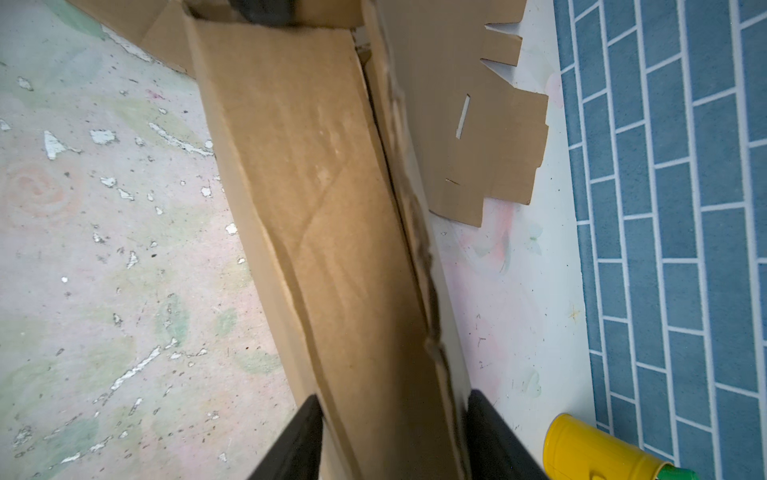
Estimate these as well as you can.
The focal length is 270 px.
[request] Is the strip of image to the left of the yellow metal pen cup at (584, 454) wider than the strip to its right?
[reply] yes
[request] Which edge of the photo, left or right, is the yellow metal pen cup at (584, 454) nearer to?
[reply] right
